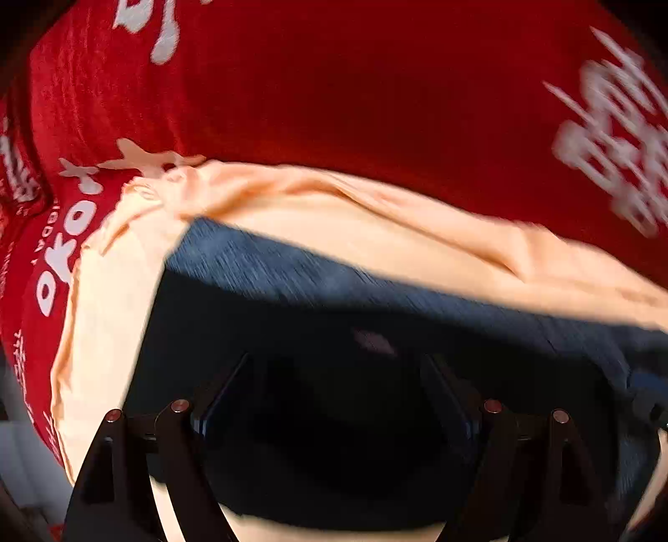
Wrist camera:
<question>Which one is closer to the lens, the peach cloth @ (x=375, y=217) or the grey-blue patterned waistband @ (x=267, y=267), in this image?
A. the grey-blue patterned waistband
B. the peach cloth</question>
<answer>A</answer>
<question>Which one is closer to the lens, point (x=434, y=323) or point (x=355, y=414), in this image?
A. point (x=434, y=323)
B. point (x=355, y=414)</question>
<answer>B</answer>
<question>Which one is closer to the lens, point (x=205, y=284) or point (x=372, y=383), in this image?
A. point (x=372, y=383)
B. point (x=205, y=284)</question>
<answer>A</answer>
<question>What is the true 3D distance from point (x=205, y=284) to the peach cloth @ (x=375, y=217)?
A. 11cm
B. 15cm</question>
<answer>B</answer>
<question>What is the depth value of the red blanket @ (x=334, y=84)?
A. 14cm
B. 7cm</question>
<answer>A</answer>
<question>Report the depth value at point (x=516, y=121).
A. 27cm
B. 13cm
C. 19cm</question>
<answer>B</answer>
